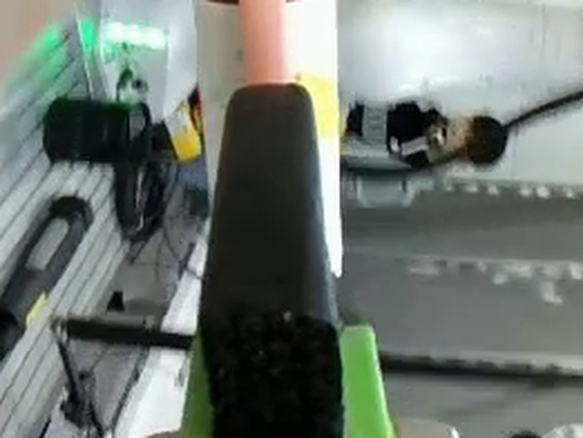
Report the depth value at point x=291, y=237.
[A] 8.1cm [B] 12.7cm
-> B
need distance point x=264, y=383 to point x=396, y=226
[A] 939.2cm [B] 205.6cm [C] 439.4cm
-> C
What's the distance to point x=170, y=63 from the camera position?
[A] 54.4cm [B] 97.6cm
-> B
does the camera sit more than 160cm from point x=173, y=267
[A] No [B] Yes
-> A
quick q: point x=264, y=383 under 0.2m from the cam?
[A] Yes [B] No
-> A
